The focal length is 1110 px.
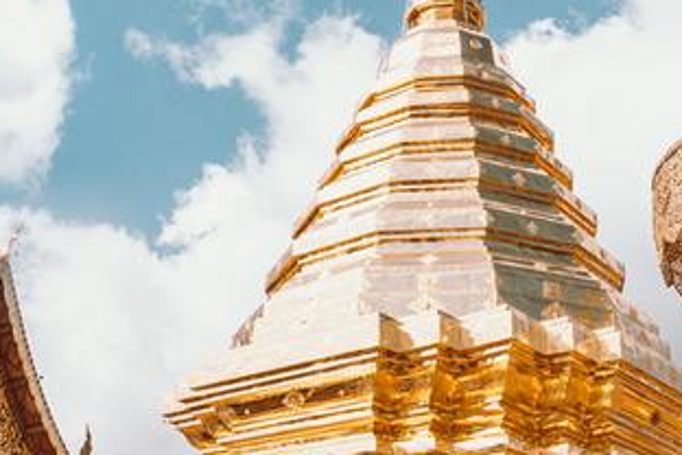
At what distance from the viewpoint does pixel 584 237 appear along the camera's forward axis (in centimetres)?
1344

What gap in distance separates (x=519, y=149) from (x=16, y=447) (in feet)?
29.9

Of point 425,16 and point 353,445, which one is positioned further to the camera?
point 425,16

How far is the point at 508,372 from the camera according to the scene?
34.3 feet

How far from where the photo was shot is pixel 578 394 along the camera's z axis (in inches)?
428

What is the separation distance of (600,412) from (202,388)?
14.0 ft

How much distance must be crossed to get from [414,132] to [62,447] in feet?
25.7

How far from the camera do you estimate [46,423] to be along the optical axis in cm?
1751

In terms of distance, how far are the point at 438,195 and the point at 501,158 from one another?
4.04ft

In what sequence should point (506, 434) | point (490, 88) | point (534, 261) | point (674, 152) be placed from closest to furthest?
point (674, 152), point (506, 434), point (534, 261), point (490, 88)

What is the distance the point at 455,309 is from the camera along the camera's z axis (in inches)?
454

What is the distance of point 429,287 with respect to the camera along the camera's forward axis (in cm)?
1183

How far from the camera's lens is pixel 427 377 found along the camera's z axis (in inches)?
420

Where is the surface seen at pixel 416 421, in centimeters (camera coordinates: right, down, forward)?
(74, 188, 1063)

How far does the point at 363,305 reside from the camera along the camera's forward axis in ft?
38.4

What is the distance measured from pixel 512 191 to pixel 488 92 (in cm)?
190

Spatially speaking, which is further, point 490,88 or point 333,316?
point 490,88

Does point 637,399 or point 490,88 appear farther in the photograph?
point 490,88

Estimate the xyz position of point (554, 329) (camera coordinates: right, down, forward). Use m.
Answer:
(2.16, 1.02, 11.04)

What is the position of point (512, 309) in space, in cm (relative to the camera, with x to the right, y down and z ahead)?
(171, 81, 1087)

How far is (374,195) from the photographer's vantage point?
1347cm

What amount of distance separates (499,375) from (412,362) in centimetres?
87

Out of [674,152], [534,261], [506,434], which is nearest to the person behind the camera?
[674,152]
